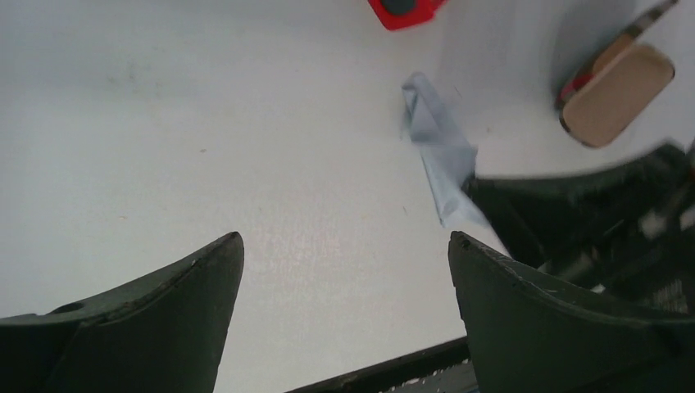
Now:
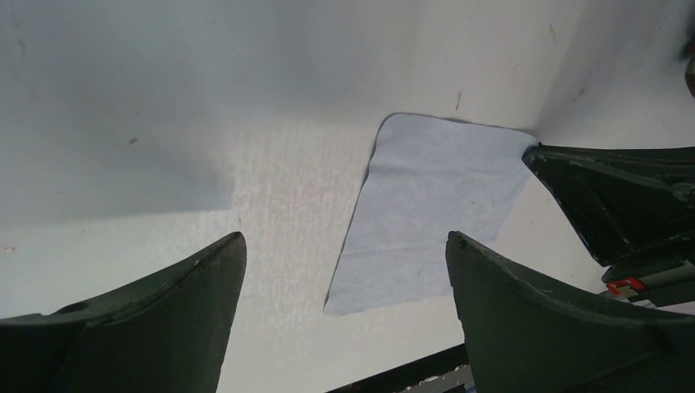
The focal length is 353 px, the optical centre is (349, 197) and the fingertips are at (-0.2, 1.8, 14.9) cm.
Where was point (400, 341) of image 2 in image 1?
[381, 333]
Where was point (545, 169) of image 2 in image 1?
[477, 193]
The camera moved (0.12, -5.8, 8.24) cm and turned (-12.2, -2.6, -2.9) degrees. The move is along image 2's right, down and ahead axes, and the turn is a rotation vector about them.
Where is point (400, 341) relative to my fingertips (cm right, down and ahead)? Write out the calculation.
In image 1: (381, 333)
Lens distortion: small
With the camera's turn undone = (381, 333) rotated by (12.2, 2.6, 2.9) degrees = (390, 254)
Parallax in y = 254 − 341 = -87 px
Pixels from centre = 254 − 197 = 57 px
Depth = (focal length × move down − pixels from centre × move ahead) ÷ parallax = (353 × (-5.8) − 57 × 8.24) ÷ (-87) = (-2047.4 − 469.68) ÷ (-87) = -2517.08 ÷ (-87) = 28.9 cm
Right of the camera = (x − centre x) × depth ÷ focal length = (400 − 349) × 28.9 ÷ 353 = 4.2 cm
Down from the camera = (y − centre y) × depth ÷ focal length = (341 − 197) × 28.9 ÷ 353 = 11.8 cm
From the fingertips = (right, down, depth) − fingertips = (4.2, 11.8, 28.9) − (-0.2, 1.8, 14.9) = (4.4, 10.0, 14.0) cm
If I closed now, would that point be between the fingertips? no
